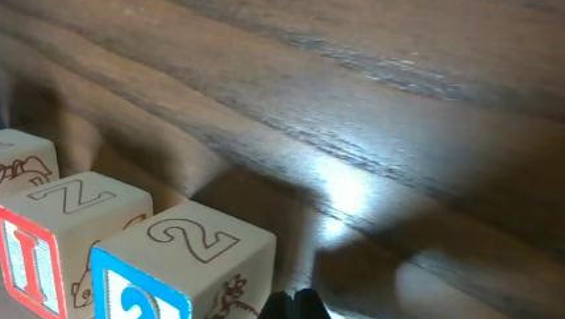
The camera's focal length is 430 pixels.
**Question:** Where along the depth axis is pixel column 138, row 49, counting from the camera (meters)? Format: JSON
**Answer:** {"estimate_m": 0.112}

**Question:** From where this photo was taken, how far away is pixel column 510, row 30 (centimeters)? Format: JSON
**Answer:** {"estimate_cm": 6.7}

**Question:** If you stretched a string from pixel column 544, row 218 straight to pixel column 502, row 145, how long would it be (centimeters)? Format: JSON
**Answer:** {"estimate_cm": 1.4}

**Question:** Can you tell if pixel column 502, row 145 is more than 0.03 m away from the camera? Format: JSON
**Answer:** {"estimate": true}

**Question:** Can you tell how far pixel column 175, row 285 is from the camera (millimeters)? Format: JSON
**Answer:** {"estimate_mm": 81}

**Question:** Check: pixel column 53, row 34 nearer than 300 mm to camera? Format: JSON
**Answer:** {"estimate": true}

